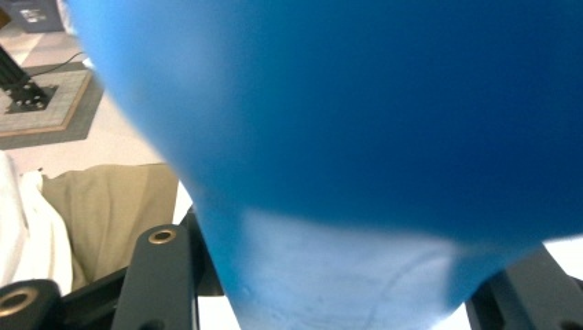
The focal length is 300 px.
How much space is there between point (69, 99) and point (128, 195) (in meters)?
1.315

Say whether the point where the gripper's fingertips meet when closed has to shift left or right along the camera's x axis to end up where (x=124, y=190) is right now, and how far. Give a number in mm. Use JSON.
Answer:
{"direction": "left", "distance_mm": 222}

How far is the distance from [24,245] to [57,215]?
53 mm

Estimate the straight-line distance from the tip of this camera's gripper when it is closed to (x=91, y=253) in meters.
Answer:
0.346

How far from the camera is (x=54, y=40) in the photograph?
5.598 ft

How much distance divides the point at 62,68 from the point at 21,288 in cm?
191.3

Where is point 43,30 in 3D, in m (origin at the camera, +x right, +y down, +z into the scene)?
(-1.489, -0.804, 1.785)

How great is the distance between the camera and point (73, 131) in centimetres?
125.1

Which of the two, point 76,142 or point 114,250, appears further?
point 76,142

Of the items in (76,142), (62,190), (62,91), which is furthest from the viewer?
(62,91)

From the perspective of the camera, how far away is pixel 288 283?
0.067m

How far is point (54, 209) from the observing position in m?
0.337

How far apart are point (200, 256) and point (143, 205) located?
345 mm

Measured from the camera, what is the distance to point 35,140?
4.021ft

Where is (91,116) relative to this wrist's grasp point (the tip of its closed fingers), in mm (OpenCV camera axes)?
(-885, -219, 1190)

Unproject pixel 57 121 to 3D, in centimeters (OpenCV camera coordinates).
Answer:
(-101.2, -18.5, 128.2)

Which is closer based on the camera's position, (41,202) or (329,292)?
(329,292)

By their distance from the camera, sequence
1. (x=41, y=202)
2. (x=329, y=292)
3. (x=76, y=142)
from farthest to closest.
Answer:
(x=76, y=142), (x=41, y=202), (x=329, y=292)

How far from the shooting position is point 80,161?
1146mm

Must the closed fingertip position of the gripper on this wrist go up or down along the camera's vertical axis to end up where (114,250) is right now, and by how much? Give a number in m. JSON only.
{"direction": "down", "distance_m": 0.097}

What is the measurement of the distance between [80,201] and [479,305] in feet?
1.359

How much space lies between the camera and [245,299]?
0.078 metres

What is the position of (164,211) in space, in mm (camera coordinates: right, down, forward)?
(-166, 61, 390)

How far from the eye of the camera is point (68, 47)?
1.647m

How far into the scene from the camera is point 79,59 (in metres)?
1.557

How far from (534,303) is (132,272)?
0.080 metres

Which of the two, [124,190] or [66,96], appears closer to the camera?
[124,190]
